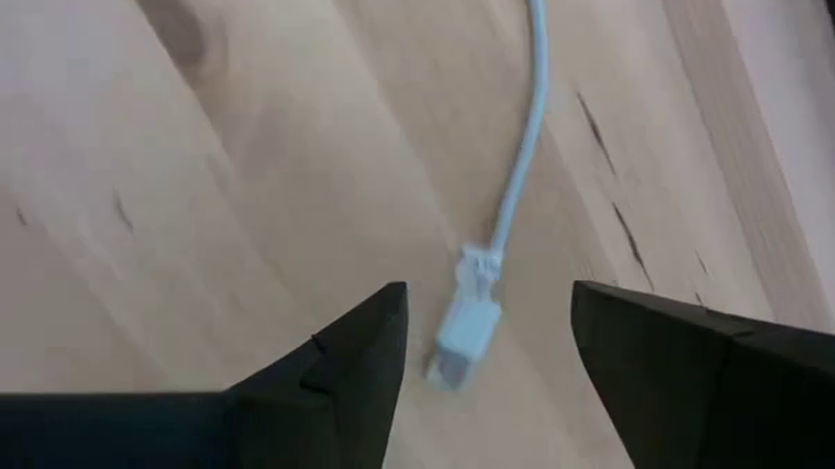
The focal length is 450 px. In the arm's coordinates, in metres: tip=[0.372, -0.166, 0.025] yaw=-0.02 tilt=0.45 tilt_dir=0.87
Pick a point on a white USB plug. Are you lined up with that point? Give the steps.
White USB plug: at (461, 333)
Where the gripper would land: (457, 282)
Offset right in the picture ≈ 0.002 m
Offset up in the picture ≈ -0.015 m
Picture right, in the arm's axes = (cos(yaw), sin(yaw)) = (cos(-0.02), sin(-0.02)) = (1.000, -0.020)
Picture up, in the arm's axes = (-sin(yaw), cos(yaw)) = (0.020, 1.000)
Move = offset right × picture right + offset up × picture up = 0.002 × (1.000, -0.020) + (-0.015) × (0.020, 1.000) = (0.002, -0.015) m
New position = tip + move = (0.372, -0.166) + (0.002, -0.015) = (0.374, -0.181) m
Length of the move = √(0.002² + (-0.015)²) = 0.015 m
Lined up (within 0.02 m)? 0.015 < 0.02, so yes
